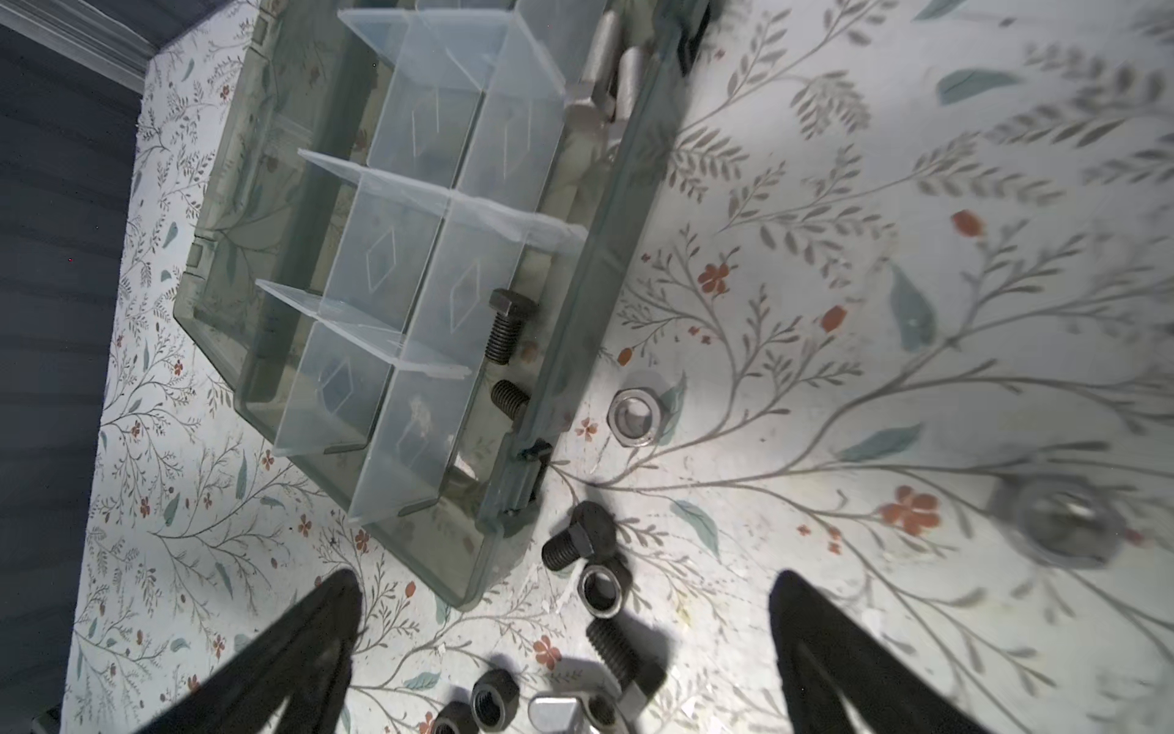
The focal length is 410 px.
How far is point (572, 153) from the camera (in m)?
0.22
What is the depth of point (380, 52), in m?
0.25
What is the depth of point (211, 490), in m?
0.34
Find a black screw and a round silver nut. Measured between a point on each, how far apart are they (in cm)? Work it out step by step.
Black screw: pixel (511, 304), depth ≈ 19.8 cm
Round silver nut: pixel (633, 414), depth ≈ 19.1 cm
Gap in the image plane ≈ 7.5 cm
Depth gap = 19.8 - 19.1 = 0.7 cm
Distance = √(gap in the image plane² + depth gap²) = √(7.5² + 0.7²) = 7.5 cm
